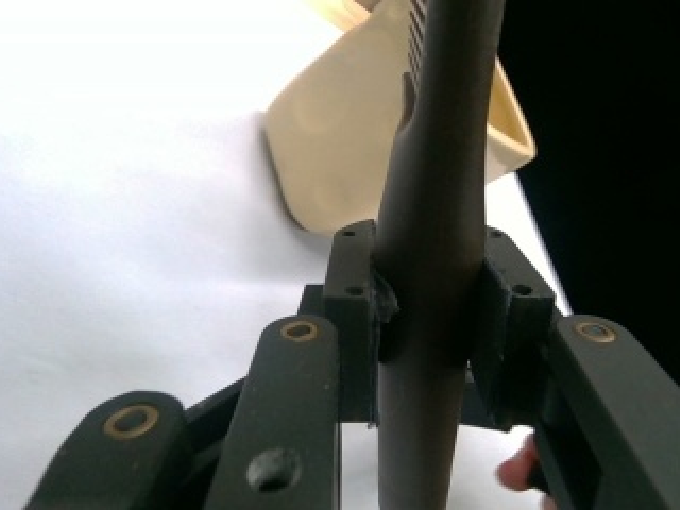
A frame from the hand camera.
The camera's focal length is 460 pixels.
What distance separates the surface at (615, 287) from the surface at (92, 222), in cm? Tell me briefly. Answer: The 3D distance between the surface at (615, 287) and the surface at (92, 222) comes to 116.9 centimetres.
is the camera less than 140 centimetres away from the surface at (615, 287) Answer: Yes
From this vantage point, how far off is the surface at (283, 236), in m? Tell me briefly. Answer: In this image, the depth of the surface at (283, 236) is roughly 0.238 metres.
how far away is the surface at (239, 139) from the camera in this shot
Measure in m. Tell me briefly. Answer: The camera is separated from the surface at (239, 139) by 0.244 metres.
